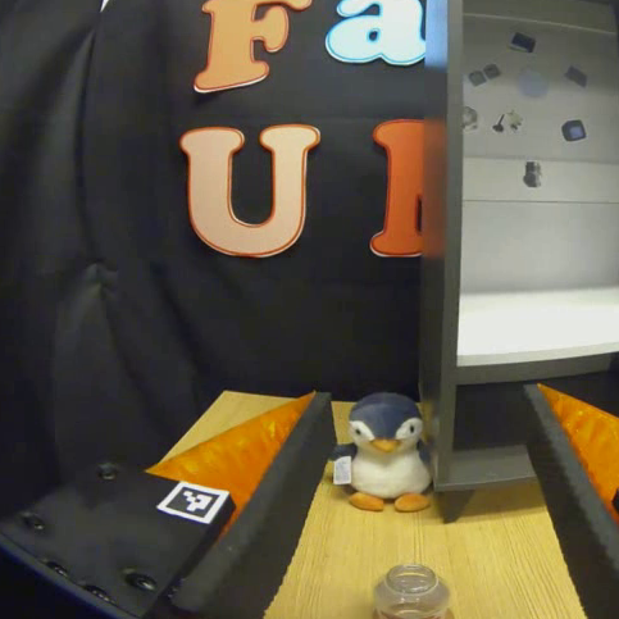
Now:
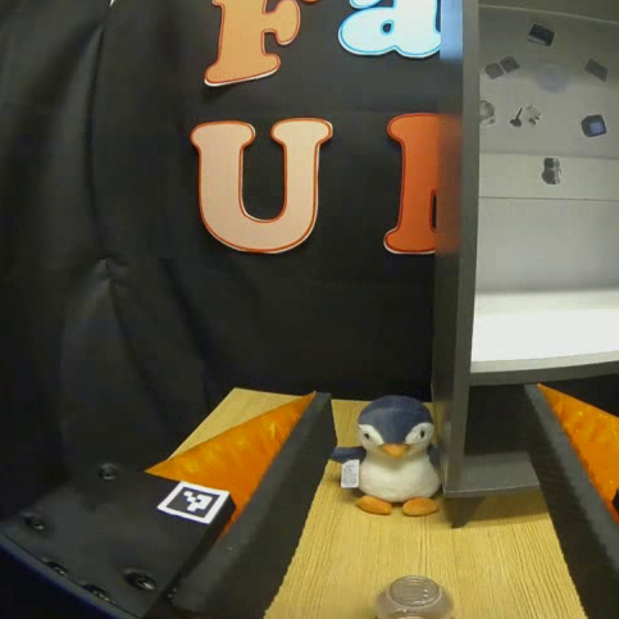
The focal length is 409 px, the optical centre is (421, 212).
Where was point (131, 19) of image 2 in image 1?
[122, 25]
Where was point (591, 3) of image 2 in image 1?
[572, 11]
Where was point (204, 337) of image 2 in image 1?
[194, 340]
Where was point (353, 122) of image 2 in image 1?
[339, 128]
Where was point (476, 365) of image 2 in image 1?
[461, 360]
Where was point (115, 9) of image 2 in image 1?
[106, 15]
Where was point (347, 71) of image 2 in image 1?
[334, 78]
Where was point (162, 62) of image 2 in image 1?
[152, 68]
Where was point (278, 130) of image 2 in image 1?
[267, 135]
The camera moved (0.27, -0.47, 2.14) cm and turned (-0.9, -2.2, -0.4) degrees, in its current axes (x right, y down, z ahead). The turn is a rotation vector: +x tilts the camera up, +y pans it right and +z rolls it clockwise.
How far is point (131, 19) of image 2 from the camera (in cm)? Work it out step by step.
In image 1: (122, 25)
Lens distortion: too large to triangulate
Estimated depth ≈ 75.6 cm
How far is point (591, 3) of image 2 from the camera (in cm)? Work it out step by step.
In image 1: (572, 11)
Lens distortion: too large to triangulate
Estimated depth ≈ 63.1 cm
